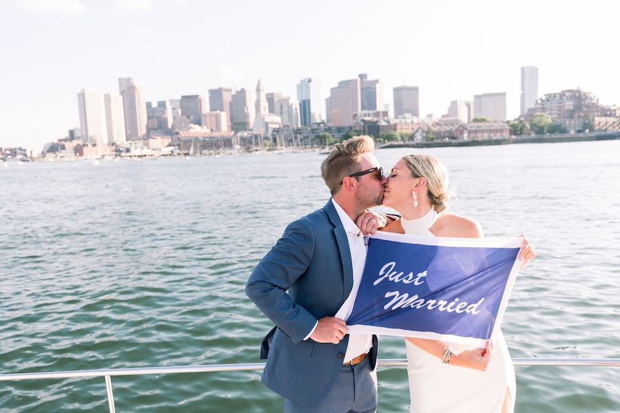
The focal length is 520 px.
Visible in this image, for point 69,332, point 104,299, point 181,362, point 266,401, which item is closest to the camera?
point 266,401

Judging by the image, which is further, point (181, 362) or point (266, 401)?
point (181, 362)

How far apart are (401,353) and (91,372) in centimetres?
538

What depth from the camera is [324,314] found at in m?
2.35

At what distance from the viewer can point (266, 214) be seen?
24.4 meters

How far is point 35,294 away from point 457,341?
11.6 meters

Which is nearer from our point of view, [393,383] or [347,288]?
[347,288]

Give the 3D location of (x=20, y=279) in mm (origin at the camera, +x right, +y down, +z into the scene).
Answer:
(-7397, 1856, 13188)

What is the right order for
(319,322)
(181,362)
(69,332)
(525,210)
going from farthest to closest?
1. (525,210)
2. (69,332)
3. (181,362)
4. (319,322)

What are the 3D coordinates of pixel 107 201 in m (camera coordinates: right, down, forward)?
(-13.70, -0.35, 35.00)

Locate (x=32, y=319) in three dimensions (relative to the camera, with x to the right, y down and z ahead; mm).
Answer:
(-5282, 2140, 9812)

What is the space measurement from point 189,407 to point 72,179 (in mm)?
66652

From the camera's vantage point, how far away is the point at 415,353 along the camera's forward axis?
8.52ft

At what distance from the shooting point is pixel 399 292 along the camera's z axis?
237 cm

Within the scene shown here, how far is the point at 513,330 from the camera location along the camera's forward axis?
8000mm

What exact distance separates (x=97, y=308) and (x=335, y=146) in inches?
367

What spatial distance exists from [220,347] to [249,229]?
11.9 m

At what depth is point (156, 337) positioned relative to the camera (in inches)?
334

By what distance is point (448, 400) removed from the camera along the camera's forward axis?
252 centimetres

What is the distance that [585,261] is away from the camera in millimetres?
12406

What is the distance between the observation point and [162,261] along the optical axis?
47.1 ft

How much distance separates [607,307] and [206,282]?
807 cm
